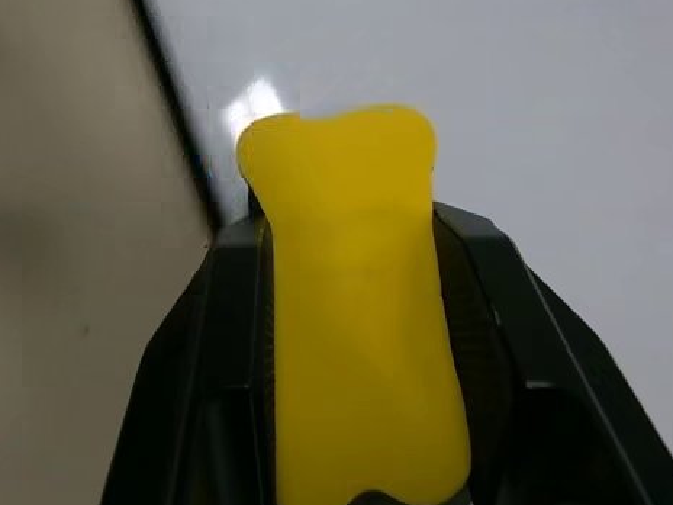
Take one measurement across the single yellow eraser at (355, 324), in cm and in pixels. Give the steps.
Physical size ≈ 5.9 cm
Edge pixels: (332, 116), (375, 491)
Apparent size = √((375 − 332)² + (491 − 116)²) = 377 px
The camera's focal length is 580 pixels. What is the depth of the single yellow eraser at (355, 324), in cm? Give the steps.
Depth = focal length × physical size / apparent size = 580 × 5.9 / 377 = 9.1 cm
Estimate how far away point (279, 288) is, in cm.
8.9
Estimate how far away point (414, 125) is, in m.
0.100
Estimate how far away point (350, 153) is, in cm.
9.9
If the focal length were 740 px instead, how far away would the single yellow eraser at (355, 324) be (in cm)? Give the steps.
Depth = focal length × physical size / apparent size = 740 × 5.9 / 377 = 11.6 cm
